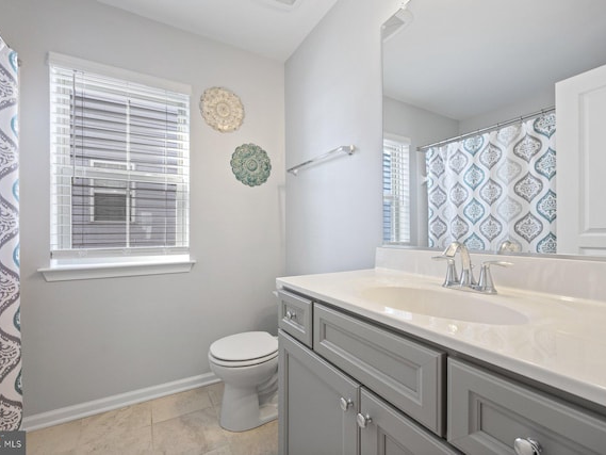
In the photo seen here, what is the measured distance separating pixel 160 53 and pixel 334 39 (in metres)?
1.16

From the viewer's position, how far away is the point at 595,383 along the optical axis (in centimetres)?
37

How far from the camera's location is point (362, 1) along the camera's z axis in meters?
1.51

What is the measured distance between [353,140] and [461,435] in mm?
1377

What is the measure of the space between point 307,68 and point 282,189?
35.3 inches

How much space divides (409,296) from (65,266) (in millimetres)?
1851

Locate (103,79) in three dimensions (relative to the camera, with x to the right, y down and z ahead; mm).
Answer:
(-1254, -930, 1699)

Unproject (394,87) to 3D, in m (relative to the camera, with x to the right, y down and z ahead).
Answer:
(0.43, -0.66, 1.34)

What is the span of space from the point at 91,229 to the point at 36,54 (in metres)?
1.01

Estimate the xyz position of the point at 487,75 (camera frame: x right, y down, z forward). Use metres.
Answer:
(0.66, -0.55, 1.03)

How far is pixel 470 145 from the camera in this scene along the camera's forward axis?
109 cm

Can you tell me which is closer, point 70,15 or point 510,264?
point 510,264

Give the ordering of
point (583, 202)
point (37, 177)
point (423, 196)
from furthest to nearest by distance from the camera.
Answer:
point (37, 177)
point (423, 196)
point (583, 202)

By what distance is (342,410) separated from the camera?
804mm

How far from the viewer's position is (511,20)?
0.94 meters

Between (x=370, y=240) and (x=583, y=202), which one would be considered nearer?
(x=583, y=202)

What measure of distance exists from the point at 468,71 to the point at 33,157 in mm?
2176

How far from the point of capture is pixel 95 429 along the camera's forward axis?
1488 mm

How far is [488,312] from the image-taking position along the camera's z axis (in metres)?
0.82

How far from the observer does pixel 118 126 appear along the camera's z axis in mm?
1756

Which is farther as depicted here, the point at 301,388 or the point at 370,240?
the point at 370,240

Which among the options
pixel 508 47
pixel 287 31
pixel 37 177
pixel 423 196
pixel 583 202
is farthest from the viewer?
pixel 287 31

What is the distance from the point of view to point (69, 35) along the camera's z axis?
1.58 meters
